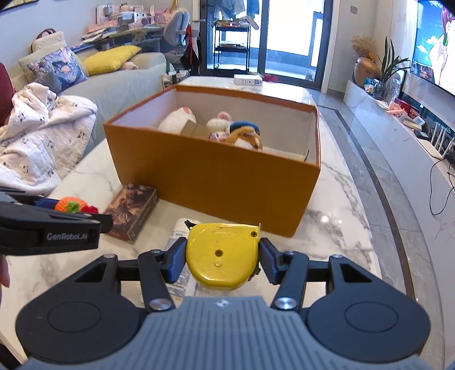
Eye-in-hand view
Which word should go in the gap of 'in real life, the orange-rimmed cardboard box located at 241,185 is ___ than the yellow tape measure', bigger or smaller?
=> bigger
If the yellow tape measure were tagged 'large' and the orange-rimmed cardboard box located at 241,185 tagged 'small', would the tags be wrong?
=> yes
